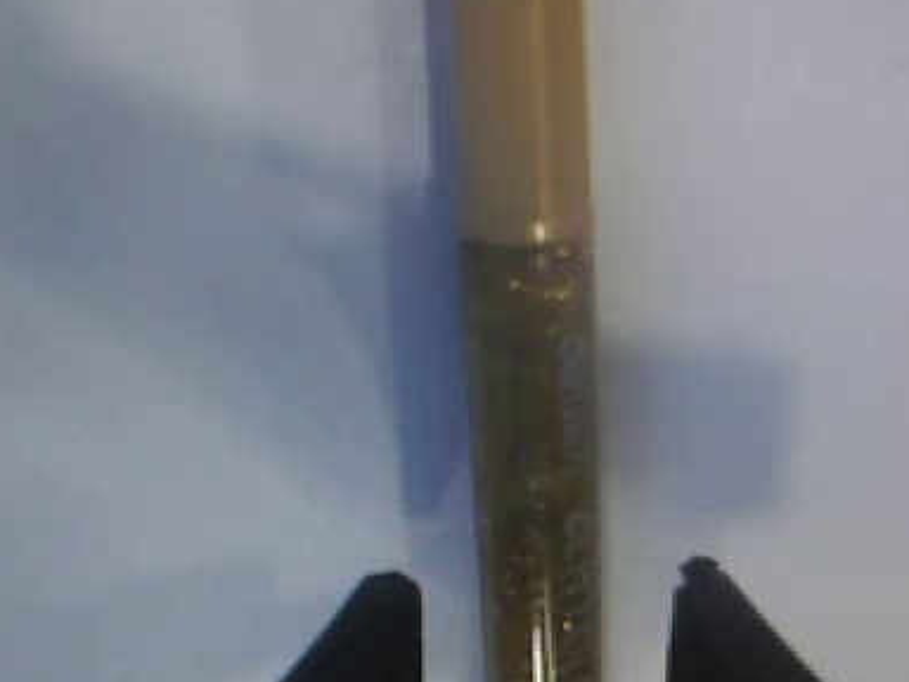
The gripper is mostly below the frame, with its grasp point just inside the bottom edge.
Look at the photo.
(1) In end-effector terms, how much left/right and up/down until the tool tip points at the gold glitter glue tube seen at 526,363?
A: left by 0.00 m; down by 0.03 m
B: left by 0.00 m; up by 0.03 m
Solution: B
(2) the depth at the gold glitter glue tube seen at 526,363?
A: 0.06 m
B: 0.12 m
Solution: B
